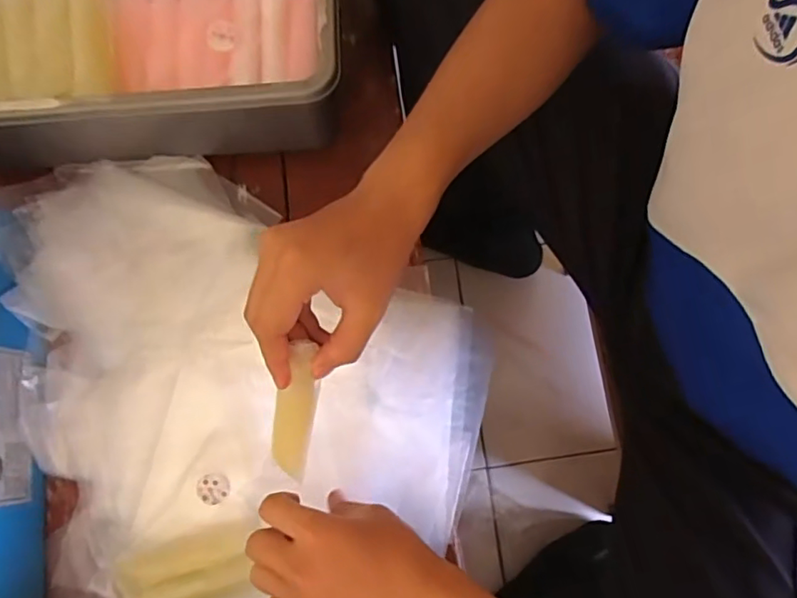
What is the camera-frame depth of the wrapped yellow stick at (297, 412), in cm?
36.6
